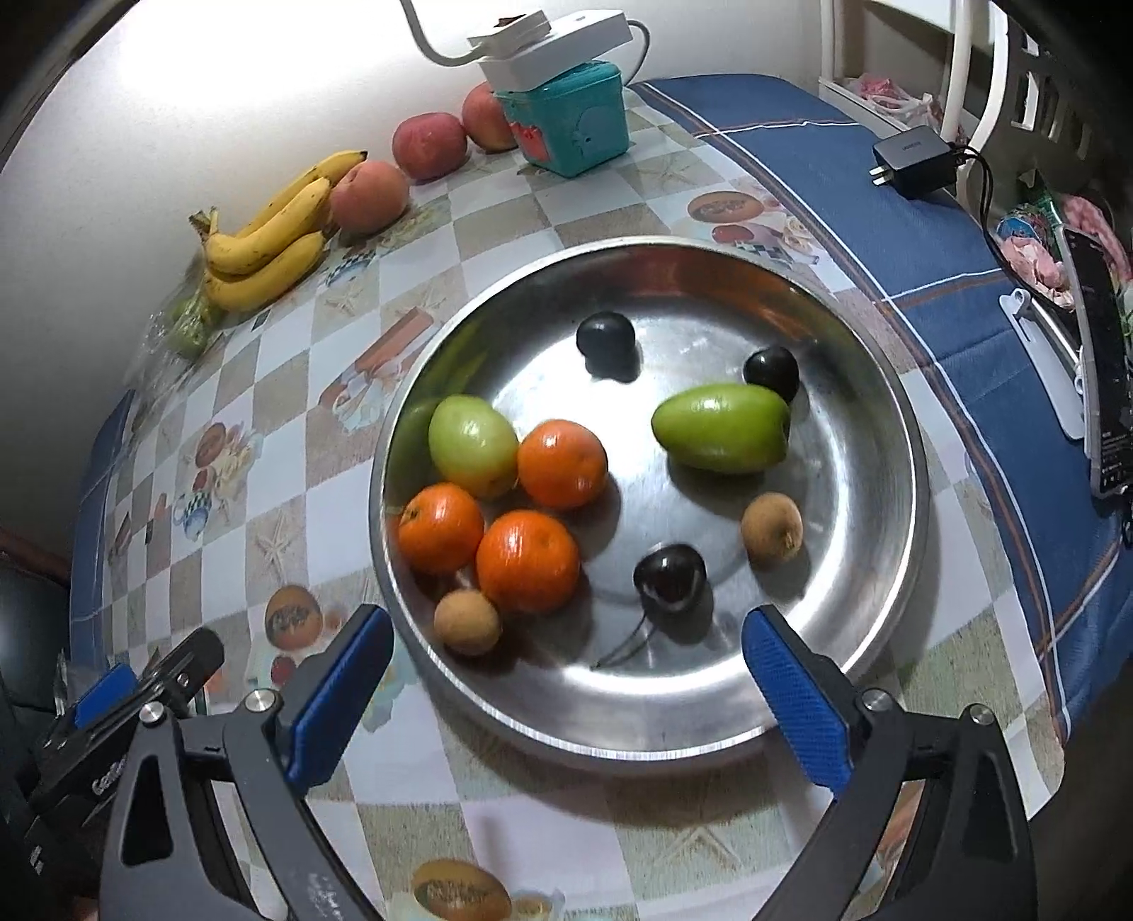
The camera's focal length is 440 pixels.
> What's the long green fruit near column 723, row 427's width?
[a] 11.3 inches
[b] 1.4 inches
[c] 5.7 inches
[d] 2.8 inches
[b]
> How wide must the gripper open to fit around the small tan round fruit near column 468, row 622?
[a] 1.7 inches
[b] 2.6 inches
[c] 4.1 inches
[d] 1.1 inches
[d]
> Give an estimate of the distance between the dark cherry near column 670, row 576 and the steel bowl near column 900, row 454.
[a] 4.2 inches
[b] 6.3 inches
[a]
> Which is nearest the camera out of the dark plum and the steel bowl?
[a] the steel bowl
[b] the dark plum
[a]
